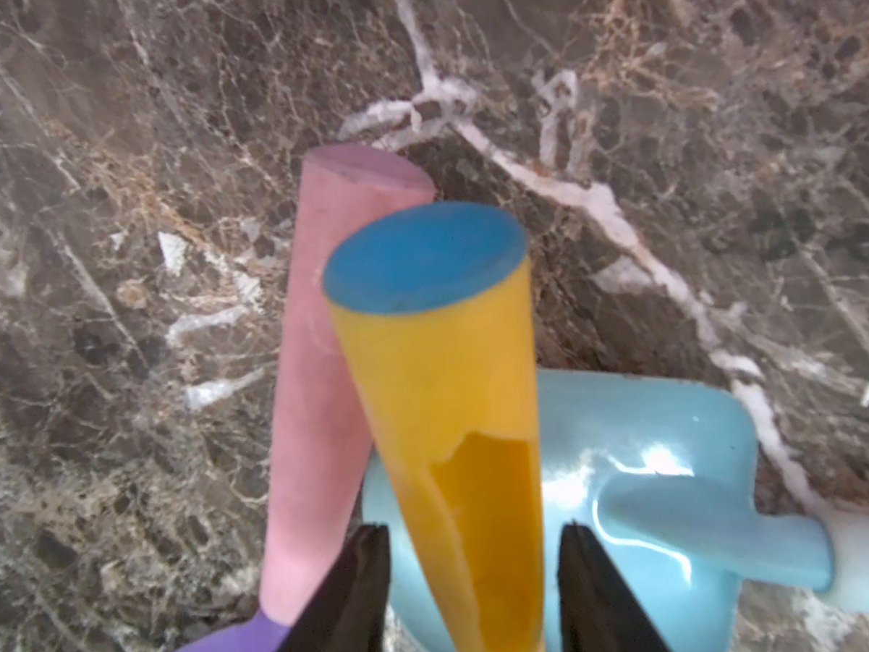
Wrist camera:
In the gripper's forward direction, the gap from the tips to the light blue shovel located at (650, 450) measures 0.014 metres.
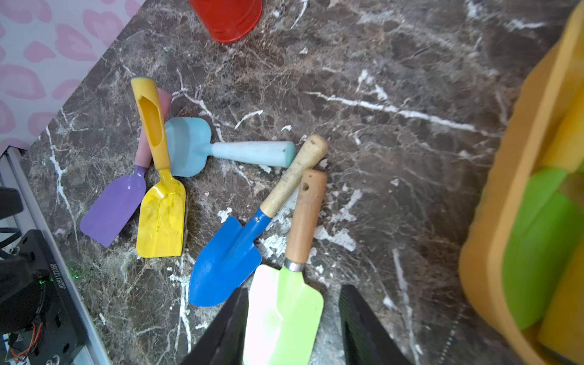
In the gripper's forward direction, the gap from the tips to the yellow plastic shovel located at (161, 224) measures 0.145 metres.
